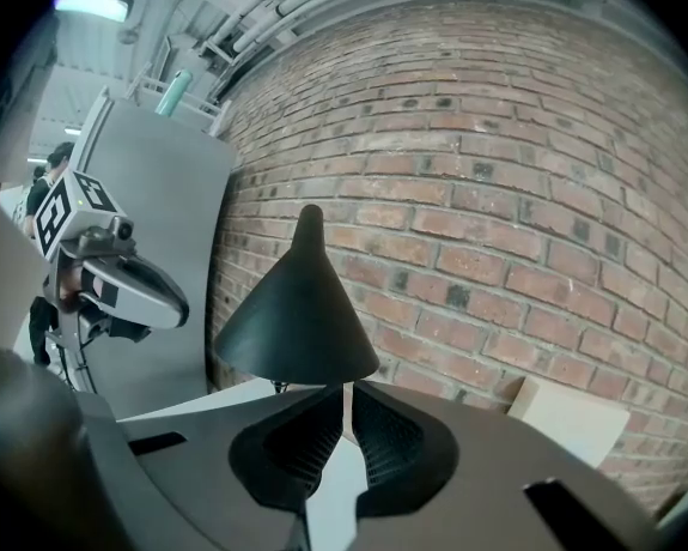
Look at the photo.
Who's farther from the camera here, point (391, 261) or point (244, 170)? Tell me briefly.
Point (244, 170) is farther.
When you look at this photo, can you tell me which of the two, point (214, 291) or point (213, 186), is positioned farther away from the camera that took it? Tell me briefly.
Point (214, 291), by depth.
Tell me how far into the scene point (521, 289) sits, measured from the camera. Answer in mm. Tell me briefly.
Somewhere near 214 mm.
